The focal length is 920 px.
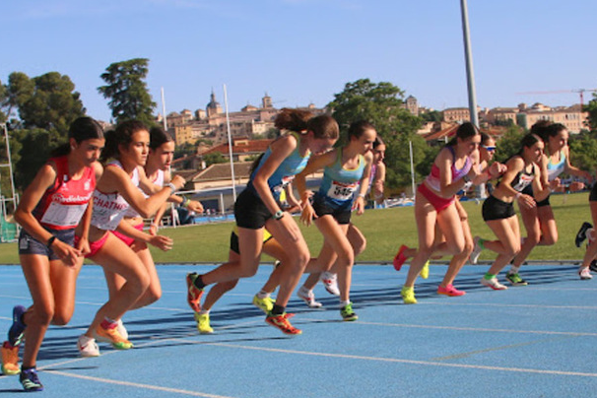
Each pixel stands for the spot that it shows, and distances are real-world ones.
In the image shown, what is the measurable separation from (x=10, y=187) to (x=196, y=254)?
5194 cm

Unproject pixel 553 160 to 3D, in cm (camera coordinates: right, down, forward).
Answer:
(323, -49, 1153)

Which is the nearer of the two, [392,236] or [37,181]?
[37,181]

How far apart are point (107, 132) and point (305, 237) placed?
61.8ft

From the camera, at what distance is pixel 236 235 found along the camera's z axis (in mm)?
8801

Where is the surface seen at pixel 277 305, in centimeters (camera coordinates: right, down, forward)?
(-19, 98, 838)

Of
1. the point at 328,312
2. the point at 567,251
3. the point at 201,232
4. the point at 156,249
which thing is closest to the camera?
the point at 328,312

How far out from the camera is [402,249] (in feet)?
38.3

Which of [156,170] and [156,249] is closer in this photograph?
[156,170]

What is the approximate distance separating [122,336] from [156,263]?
1347cm

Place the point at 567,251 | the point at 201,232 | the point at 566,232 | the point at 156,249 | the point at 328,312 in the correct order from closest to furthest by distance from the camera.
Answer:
the point at 328,312 < the point at 567,251 < the point at 566,232 < the point at 156,249 < the point at 201,232

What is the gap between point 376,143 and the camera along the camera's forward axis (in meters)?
9.98

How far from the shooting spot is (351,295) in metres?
11.5

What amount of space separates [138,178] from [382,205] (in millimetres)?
63605

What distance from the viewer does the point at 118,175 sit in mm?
6980

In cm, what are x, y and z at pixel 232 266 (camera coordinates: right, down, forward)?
(-62, 65, 876)

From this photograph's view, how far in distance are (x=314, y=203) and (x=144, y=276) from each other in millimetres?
2553

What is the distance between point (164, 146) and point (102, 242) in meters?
1.21

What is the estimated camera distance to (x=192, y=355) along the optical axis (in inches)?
305

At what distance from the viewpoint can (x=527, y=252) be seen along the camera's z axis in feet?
37.7

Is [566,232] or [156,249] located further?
[156,249]

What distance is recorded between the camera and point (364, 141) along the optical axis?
8.75 m

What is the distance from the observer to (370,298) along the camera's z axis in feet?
35.8
